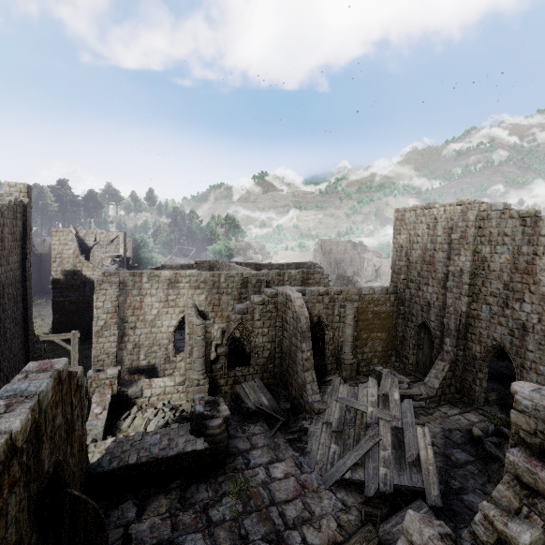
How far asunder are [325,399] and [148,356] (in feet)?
38.0

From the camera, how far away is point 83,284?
29.8 m

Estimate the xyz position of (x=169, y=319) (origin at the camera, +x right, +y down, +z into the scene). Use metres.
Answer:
(-6.81, 3.13, 19.99)

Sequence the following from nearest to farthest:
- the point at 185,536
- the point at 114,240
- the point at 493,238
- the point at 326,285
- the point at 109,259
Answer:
1. the point at 185,536
2. the point at 493,238
3. the point at 326,285
4. the point at 109,259
5. the point at 114,240

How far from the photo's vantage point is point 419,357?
21.5 metres

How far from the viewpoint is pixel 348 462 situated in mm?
11921

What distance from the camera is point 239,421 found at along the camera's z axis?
15.2 meters

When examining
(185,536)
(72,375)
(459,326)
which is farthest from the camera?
(459,326)

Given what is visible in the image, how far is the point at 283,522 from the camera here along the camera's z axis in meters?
9.87

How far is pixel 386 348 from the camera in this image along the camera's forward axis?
22420 mm

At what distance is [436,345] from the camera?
19777mm

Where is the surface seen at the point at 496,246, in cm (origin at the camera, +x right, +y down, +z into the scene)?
(1229, -140, 1617)

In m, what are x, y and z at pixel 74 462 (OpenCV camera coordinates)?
(-5.46, 5.24, 8.52)

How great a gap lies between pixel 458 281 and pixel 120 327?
68.5 feet

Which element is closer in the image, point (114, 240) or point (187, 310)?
point (187, 310)

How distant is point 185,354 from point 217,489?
7.60m

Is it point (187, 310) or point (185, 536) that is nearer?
point (185, 536)

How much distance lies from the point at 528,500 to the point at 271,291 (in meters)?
14.0

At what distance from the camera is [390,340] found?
22506mm

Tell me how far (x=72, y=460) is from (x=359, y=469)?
31.8ft

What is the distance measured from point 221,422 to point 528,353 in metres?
15.2

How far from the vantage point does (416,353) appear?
21.7 metres

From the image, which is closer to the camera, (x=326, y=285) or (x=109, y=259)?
(x=326, y=285)
